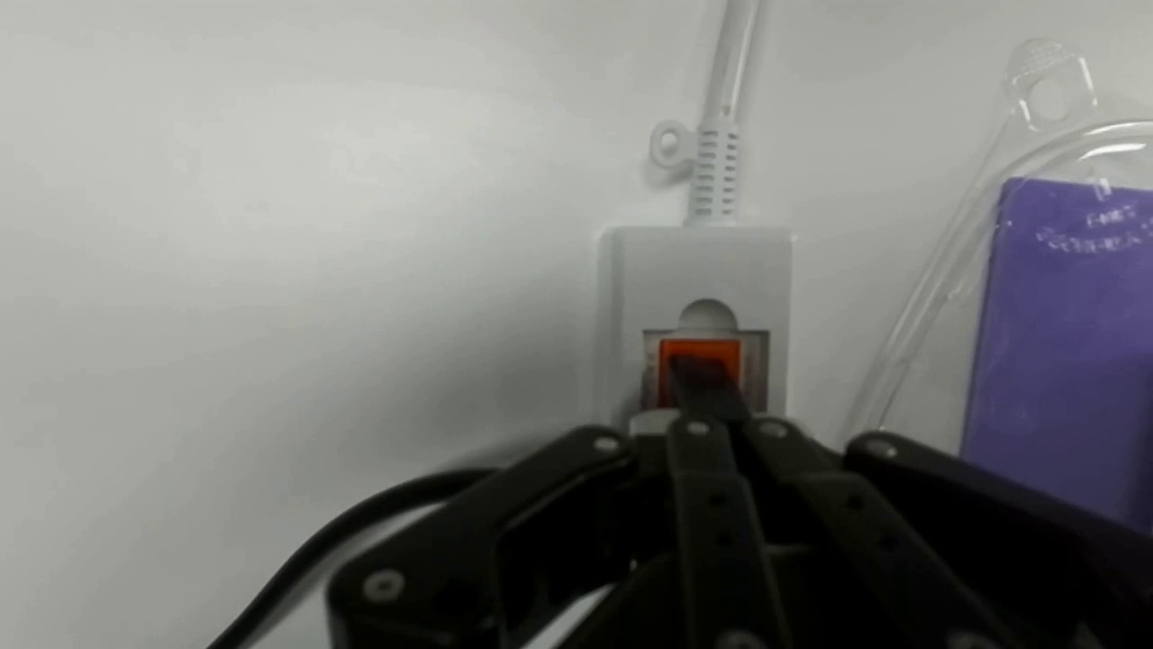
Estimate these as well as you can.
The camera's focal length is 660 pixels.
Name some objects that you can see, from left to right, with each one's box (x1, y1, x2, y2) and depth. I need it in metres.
- white power strip: [598, 227, 792, 426], 0.182 m
- clear plastic packaging: [845, 39, 1153, 531], 0.217 m
- purple box: [962, 178, 1153, 532], 0.220 m

